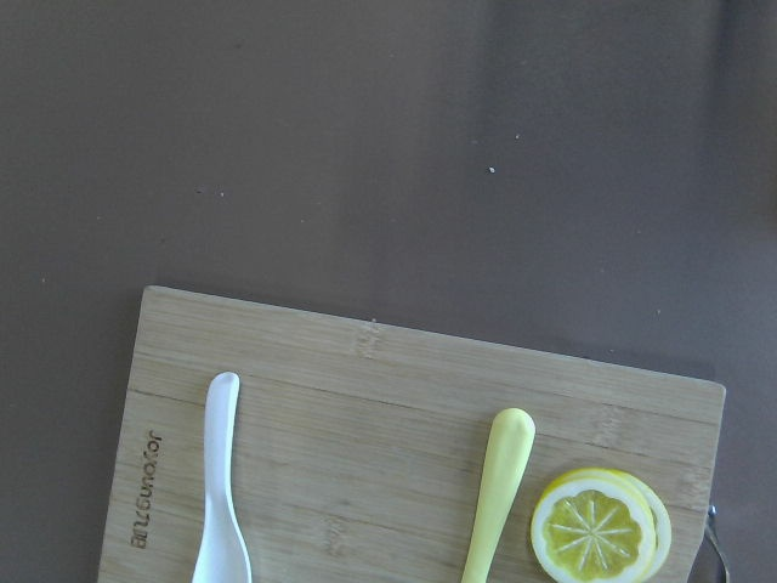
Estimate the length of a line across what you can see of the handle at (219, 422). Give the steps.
Actual size ≈ 7.0 cm
Opposite edges: (213, 500), (224, 373)
Apparent size = sqrt((224 - 213)^2 + (500 - 373)^2) = 127 px
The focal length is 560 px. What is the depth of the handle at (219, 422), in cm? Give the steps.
Depth = focal length * actual size / apparent size = 560 * 7.0 / 127 = 30.9 cm
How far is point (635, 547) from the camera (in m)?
0.278
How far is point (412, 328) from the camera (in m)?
0.329
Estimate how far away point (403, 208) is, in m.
0.333
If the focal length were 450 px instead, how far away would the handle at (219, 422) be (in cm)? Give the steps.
Depth = focal length * actual size / apparent size = 450 * 7.0 / 127 = 24.8 cm
